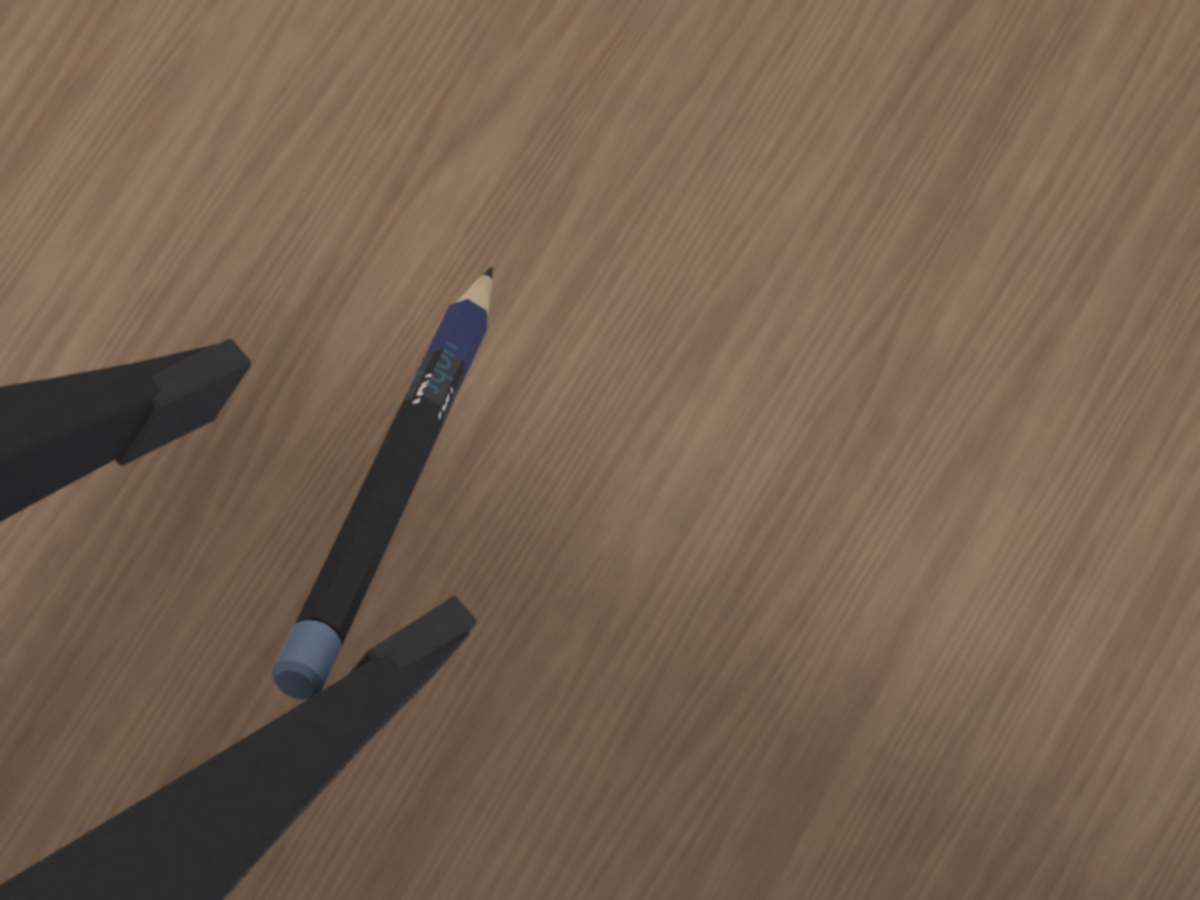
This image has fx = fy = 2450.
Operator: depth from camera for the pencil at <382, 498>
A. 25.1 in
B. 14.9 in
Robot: B. 14.9 in
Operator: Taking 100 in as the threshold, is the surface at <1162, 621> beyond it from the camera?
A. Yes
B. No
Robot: B. No
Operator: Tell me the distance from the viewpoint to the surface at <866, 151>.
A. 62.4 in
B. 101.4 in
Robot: A. 62.4 in
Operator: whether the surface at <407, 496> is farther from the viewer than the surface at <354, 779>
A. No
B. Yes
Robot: A. No
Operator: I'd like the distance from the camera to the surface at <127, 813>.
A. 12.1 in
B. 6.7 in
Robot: A. 12.1 in
